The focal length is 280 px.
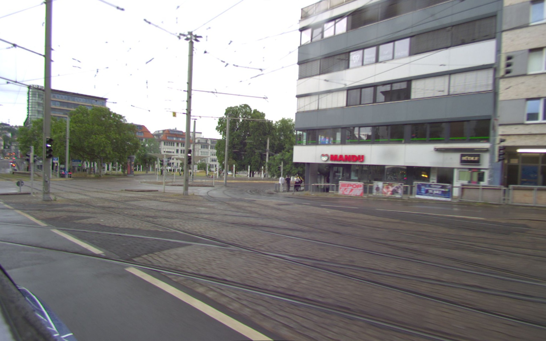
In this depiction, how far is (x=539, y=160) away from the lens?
65.7ft

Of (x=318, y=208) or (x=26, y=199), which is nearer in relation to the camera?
(x=318, y=208)

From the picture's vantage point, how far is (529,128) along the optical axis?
16.0 metres

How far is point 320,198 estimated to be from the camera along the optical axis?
18907 millimetres

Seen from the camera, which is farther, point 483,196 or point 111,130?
point 111,130

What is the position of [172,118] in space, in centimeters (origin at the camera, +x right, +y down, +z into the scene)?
(-673, -352, 1991)

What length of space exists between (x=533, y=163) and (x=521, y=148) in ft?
6.06

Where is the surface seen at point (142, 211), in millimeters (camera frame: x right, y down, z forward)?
(-4678, 1526, 10491)

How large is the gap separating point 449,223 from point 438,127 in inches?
731

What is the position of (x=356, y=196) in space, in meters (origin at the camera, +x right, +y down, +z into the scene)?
(6.14, 1.82, 19.78)

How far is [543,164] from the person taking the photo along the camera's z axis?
19883 mm

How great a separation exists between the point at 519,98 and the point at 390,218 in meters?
14.1

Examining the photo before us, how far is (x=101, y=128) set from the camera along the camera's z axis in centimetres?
6074

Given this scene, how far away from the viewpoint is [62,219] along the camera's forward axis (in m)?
8.97

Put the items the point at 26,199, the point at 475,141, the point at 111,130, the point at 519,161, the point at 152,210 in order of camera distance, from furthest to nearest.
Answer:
the point at 111,130 → the point at 519,161 → the point at 475,141 → the point at 26,199 → the point at 152,210

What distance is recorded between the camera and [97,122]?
196 feet

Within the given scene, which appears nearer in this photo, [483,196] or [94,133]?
[483,196]

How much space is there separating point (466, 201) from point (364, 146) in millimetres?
8420

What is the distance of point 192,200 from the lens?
1625cm

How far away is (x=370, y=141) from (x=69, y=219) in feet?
65.5

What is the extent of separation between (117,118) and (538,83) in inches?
2645

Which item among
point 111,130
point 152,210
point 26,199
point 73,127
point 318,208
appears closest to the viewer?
point 152,210

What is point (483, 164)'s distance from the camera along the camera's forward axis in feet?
57.3
